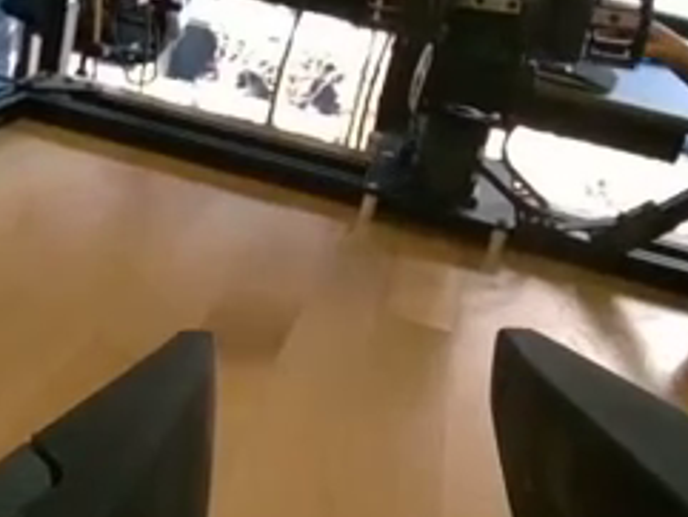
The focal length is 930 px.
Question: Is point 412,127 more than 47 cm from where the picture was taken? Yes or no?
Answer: Yes

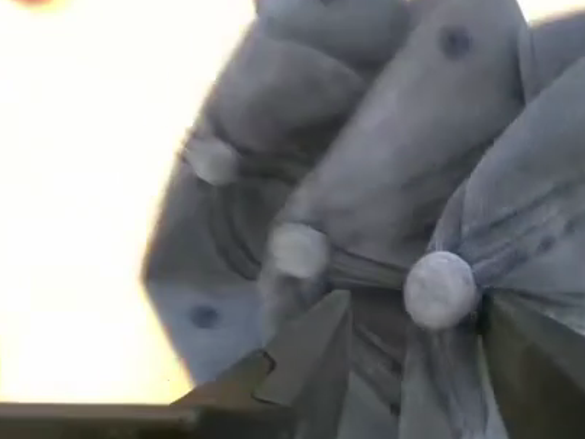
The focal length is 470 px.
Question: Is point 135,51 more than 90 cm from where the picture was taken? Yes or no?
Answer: No

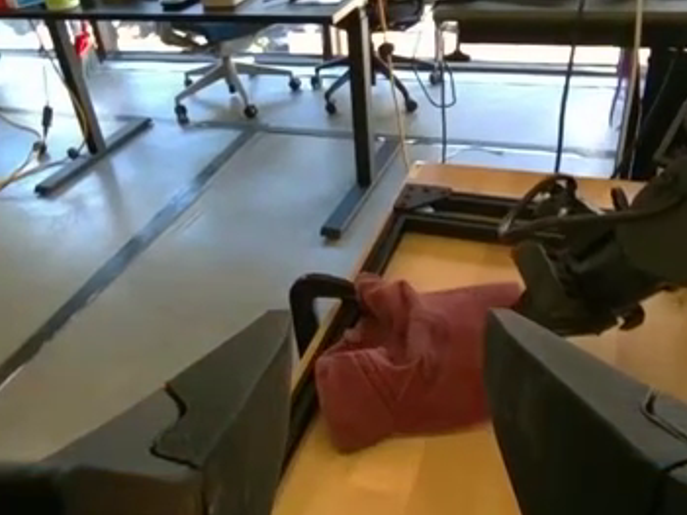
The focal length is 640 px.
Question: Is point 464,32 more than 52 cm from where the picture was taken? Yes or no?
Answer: Yes

